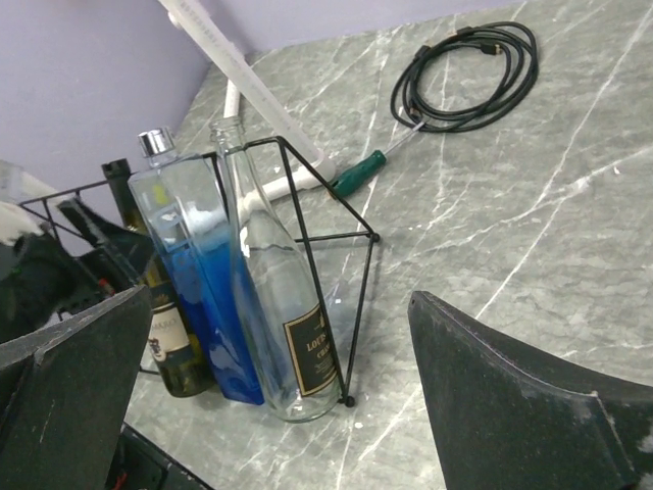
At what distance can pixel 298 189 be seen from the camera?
0.639 m

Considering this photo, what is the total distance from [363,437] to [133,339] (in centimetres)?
37.7

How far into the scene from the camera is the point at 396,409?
0.449m

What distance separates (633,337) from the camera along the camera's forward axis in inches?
15.08

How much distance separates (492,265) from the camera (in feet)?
1.527

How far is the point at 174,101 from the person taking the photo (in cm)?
91.7

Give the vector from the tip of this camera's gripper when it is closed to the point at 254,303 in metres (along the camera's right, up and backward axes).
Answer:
(-0.053, -0.038, -0.270)

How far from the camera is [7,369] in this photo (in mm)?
75

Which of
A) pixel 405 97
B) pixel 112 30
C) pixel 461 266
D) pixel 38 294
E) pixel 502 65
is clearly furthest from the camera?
pixel 112 30

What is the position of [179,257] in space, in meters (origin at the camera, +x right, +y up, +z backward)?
(-0.150, -0.013, -0.440)

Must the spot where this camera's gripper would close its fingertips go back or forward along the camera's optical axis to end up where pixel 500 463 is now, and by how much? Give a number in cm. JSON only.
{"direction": "back", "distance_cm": 6.2}

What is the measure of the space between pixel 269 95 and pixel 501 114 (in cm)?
27.2

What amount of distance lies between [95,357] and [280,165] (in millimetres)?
609

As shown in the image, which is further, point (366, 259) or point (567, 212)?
point (366, 259)

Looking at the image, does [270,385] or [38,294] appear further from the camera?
[270,385]

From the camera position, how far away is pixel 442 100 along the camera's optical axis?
1.930 feet

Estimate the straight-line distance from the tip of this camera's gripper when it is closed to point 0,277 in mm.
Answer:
292

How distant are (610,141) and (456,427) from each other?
1.504ft

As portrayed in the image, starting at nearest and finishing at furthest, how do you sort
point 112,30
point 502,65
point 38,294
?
point 38,294 → point 502,65 → point 112,30

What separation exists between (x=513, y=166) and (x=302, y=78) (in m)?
0.413

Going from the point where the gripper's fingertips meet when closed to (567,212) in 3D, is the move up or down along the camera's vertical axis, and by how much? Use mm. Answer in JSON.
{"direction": "up", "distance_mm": 50}

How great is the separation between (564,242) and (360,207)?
23.6 centimetres

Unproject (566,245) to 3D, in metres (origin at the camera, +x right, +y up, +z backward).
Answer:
(0.229, -0.001, -0.439)

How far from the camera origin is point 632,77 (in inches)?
18.89

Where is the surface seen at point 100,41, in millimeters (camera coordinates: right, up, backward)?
(-413, 372, -773)

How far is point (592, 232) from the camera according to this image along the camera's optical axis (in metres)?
0.433

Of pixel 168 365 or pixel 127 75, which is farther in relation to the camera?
pixel 127 75
